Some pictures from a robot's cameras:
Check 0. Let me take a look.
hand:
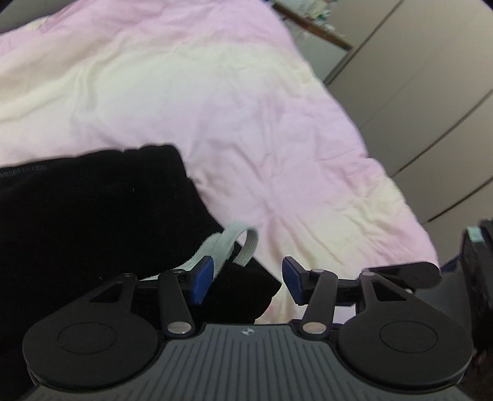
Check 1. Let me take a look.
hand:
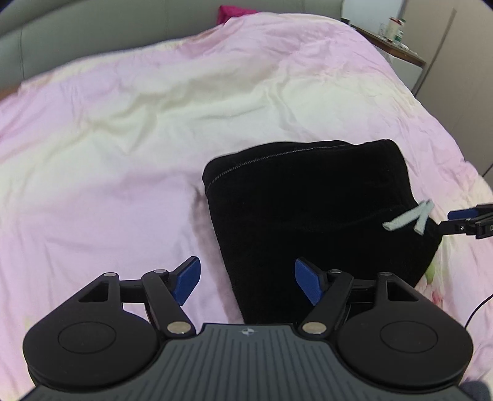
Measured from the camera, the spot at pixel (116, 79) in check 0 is 29 cm away.
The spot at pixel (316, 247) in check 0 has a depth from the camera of 33 cm.
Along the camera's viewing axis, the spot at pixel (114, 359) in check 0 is 4 cm out.
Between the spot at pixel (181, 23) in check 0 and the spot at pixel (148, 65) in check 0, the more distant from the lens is the spot at pixel (181, 23) in check 0.
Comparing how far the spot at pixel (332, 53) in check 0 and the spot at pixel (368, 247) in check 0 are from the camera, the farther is the spot at pixel (332, 53) in check 0.
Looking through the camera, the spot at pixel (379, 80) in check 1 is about 56 cm away.
